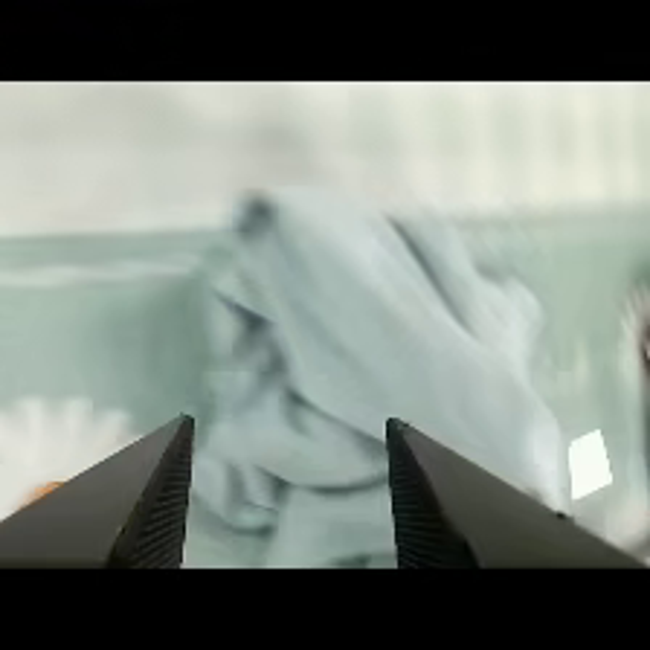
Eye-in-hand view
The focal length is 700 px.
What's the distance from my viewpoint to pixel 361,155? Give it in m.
0.439 m
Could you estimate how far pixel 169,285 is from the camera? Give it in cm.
35.7 cm
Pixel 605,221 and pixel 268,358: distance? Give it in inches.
16.0 in
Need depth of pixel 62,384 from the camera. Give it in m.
0.323 m
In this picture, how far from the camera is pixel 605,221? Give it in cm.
64.5 cm
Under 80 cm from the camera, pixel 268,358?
yes
